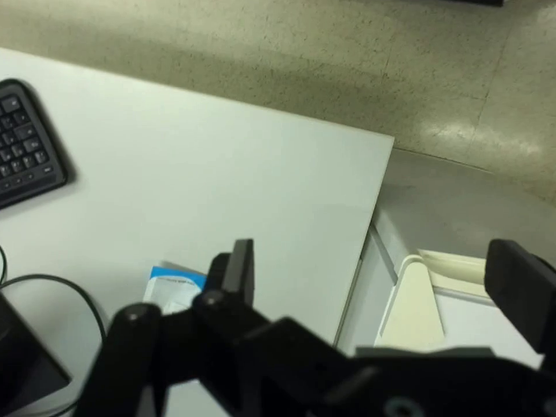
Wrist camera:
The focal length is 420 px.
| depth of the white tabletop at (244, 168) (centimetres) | 65.4 |
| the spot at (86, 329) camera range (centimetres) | 75.7 |
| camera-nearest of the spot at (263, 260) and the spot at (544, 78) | spot at (263, 260) |
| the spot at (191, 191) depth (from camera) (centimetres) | 67.2 |
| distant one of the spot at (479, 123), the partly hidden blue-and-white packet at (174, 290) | spot at (479, 123) |
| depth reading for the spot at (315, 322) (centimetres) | 71.7 |
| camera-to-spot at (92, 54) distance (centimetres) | 144.2 |
